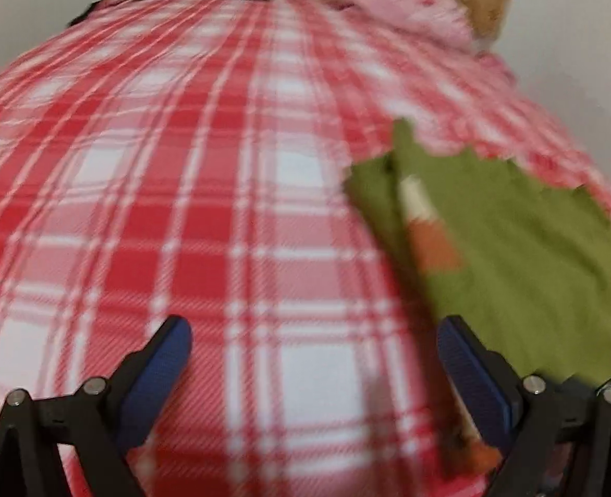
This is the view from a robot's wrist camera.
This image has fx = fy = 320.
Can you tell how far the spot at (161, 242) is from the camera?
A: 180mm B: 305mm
A
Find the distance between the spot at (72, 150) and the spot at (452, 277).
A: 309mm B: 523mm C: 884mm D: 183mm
A
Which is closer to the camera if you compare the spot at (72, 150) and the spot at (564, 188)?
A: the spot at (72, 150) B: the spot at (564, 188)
A
